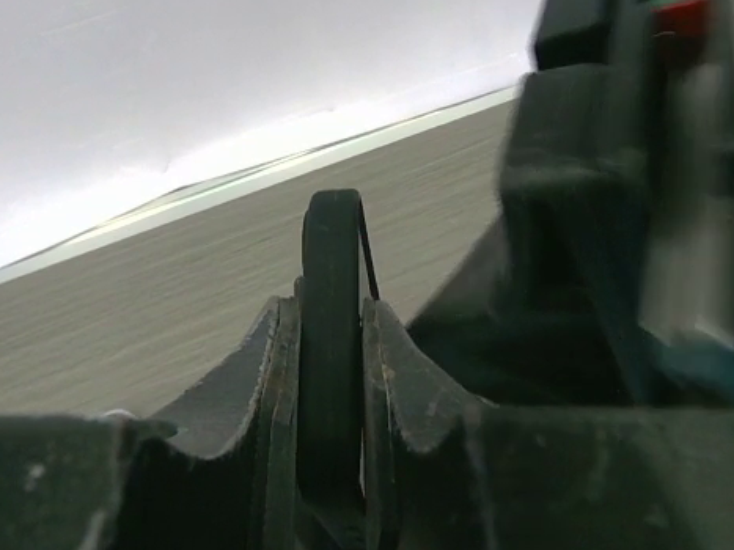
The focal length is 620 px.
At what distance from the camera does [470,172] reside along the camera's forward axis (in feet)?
1.62

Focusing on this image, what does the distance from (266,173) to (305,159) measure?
37mm

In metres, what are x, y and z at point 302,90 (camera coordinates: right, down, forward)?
(-0.056, -0.160, 0.527)

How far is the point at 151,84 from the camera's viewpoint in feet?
1.56

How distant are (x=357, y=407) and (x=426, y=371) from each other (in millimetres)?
24

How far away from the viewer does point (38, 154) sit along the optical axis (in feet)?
1.59

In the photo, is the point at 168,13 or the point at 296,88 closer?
the point at 168,13

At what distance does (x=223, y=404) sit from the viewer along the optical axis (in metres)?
0.08

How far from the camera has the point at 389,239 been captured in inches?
18.24

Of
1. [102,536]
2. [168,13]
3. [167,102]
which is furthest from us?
[167,102]

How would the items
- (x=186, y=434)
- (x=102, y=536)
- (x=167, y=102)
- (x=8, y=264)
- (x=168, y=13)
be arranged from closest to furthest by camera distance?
(x=102, y=536)
(x=186, y=434)
(x=168, y=13)
(x=167, y=102)
(x=8, y=264)

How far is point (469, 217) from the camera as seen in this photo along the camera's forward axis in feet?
1.52

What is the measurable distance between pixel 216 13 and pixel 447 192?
0.22 metres

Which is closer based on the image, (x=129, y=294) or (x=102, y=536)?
(x=102, y=536)

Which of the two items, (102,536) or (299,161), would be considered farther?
(299,161)

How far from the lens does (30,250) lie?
537 mm

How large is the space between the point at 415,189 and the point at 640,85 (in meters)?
0.42

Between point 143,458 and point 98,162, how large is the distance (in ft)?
1.75

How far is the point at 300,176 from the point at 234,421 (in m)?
0.46

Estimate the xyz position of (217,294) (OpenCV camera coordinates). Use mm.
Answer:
(-111, 14, 455)

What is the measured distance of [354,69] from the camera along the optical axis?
529 mm

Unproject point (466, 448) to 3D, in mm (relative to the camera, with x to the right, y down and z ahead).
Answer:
(6, 11, 40)

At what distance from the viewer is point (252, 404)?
0.08 meters
